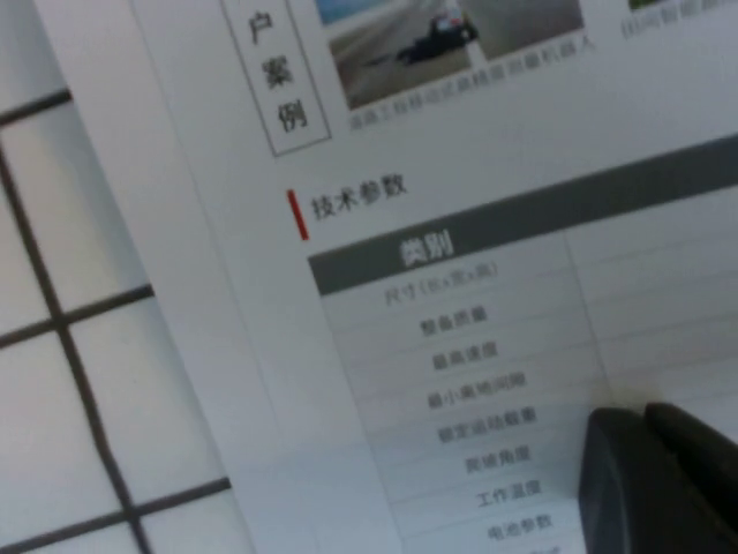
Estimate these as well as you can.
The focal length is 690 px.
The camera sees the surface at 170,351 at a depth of 14 centimeters.
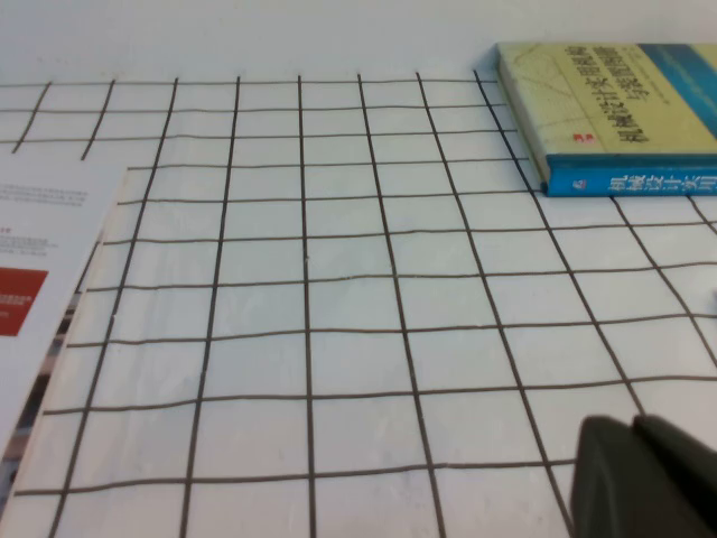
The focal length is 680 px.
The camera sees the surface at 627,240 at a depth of 40 centimeters.
